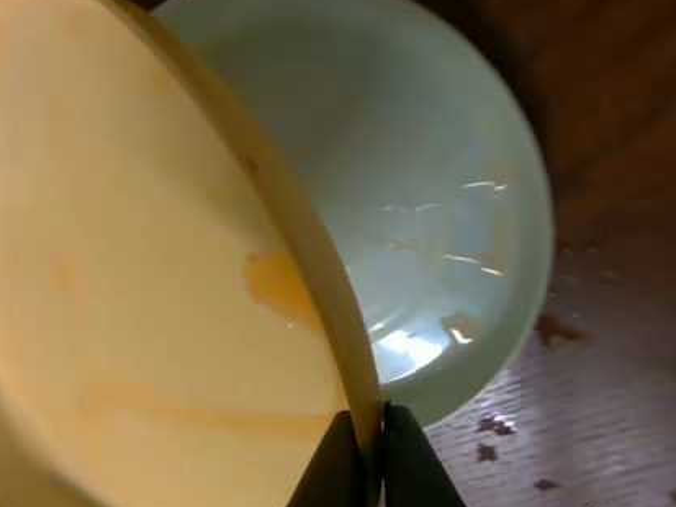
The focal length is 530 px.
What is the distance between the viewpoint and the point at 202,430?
13.8 cm

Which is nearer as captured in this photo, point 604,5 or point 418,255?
point 604,5

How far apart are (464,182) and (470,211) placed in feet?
0.037

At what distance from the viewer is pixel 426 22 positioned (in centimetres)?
17.8

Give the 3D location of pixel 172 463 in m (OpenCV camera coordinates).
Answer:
(-0.045, 0.058, 0.147)

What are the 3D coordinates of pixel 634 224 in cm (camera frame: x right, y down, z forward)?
(10.6, -1.0, 18.4)

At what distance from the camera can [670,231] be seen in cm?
18.2

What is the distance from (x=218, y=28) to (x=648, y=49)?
14.7 centimetres

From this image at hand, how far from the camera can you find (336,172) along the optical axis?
0.204 meters

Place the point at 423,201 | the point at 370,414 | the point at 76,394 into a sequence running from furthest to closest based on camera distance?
the point at 423,201, the point at 76,394, the point at 370,414

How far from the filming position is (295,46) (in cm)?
19.0

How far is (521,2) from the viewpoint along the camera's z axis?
6.68 inches

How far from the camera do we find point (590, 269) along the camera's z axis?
0.635 feet

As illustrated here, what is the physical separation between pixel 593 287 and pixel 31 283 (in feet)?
0.614

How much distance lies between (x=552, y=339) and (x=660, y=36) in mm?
113

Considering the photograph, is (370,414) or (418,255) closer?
(370,414)

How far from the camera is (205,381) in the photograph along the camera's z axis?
0.431ft

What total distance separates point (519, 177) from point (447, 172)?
25mm

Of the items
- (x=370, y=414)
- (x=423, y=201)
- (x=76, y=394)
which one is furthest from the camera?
(x=423, y=201)

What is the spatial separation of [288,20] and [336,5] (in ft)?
0.058

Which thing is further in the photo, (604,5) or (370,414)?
(604,5)

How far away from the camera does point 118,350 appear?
0.143 meters

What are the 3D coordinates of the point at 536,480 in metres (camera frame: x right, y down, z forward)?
(0.088, 0.101, 0.231)
